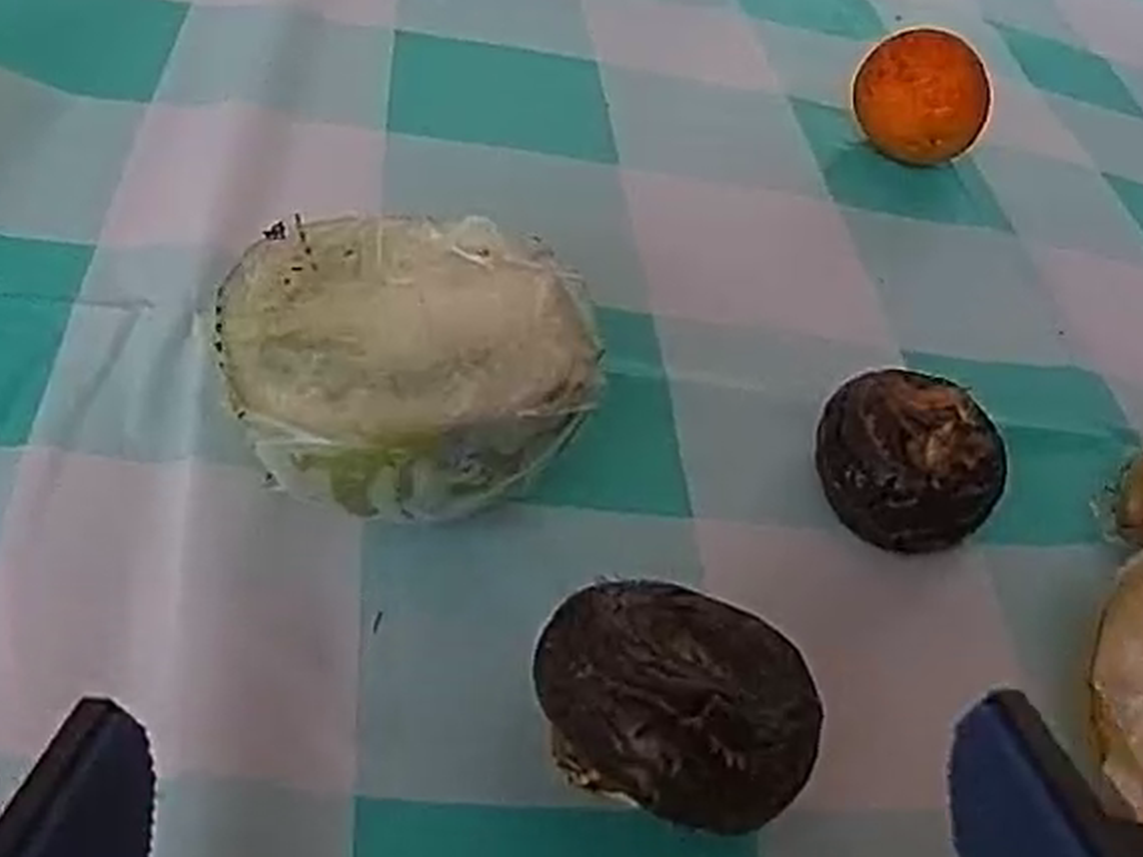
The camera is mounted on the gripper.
**Give your best guess for how wide the dark round fruit at <678, 702> is.**
3.8 cm

**Not the pixel distance, the real one: how far is the dark round fruit at <678, 702> from the small orange fruit at <922, 96>?**
21.8 cm

**ok so the dark round fruit at <678, 702> and the small orange fruit at <922, 96>, which one is further away from the camera in this shot**
the small orange fruit

